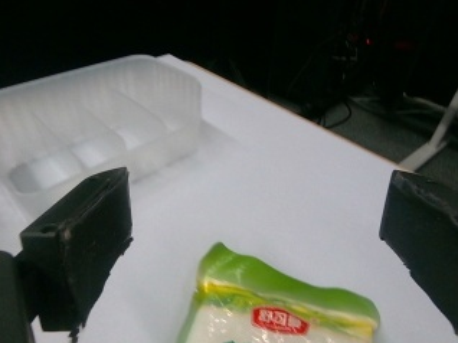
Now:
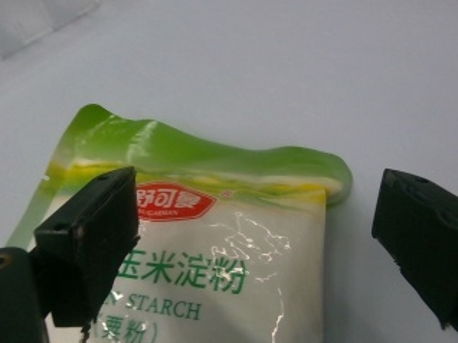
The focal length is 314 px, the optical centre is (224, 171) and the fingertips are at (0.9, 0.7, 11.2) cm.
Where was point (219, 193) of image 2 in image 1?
[310, 320]
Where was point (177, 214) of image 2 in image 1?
[291, 330]
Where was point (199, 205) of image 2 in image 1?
[302, 327]
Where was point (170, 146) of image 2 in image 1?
[268, 277]
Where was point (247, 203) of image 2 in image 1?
[329, 330]
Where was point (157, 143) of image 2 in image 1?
[260, 274]
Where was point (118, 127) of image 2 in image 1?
[235, 259]
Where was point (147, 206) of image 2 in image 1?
[270, 322]
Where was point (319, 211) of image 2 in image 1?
[368, 340]
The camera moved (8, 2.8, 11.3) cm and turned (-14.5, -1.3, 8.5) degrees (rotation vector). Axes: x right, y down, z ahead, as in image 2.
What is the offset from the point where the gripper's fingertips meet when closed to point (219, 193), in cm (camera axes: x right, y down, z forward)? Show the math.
Match in image 1: (310, 320)
Lens distortion: small
Without the rotation = (310, 320) rotated by (14.5, 1.3, -8.5) degrees = (325, 219)
Shift in x = 325 - 219 = 106 px
Pixels from centre = 325 - 224 = 101 px
Depth = (focal length · move right - pixels from centre · move ahead) / shift = (314 · 8 - 101 · 11.3) / 106 = (2512 - 1141.3) / 106 = 1370.7 / 106 = 12.9 cm
Right of the camera = (x - centre x) · depth / focal length = (219 - 224) · 12.9 / 314 = -0.2 cm
Down from the camera = (y - centre y) · depth / focal length = (193 - 171) · 12.9 / 314 = 0.9 cm
Offset = (right, down, depth) - fingertips = (-0.2, 0.9, 12.9) - (0.9, 0.7, 11.2) = (-1.1, 0.2, 1.7) cm
Would the fingertips close on that exact spot? no
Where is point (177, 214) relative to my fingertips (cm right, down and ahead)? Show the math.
Match in image 1: (291, 330)
Lens distortion: small
Without the rotation = (291, 330) rotated by (14.5, 1.3, -8.5) degrees = (308, 230)
Shift in x = 308 - 177 = 131 px
Pixels from centre = 308 - 224 = 84 px
Depth = (focal length · move right - pixels from centre · move ahead) / shift = (314 · 8 - 84 · 11.3) / 131 = (2512 - 949.2) / 131 = 1562.8 / 131 = 11.9 cm
Right of the camera = (x - centre x) · depth / focal length = (177 - 224) · 11.9 / 314 = -1.8 cm
Down from the camera = (y - centre y) · depth / focal length = (214 - 171) · 11.9 / 314 = 1.6 cm
Offset = (right, down, depth) - fingertips = (-1.8, 1.6, 11.9) - (0.9, 0.7, 11.2) = (-2.7, 0.9, 0.7) cm
Would the fingertips close on that exact spot? maybe
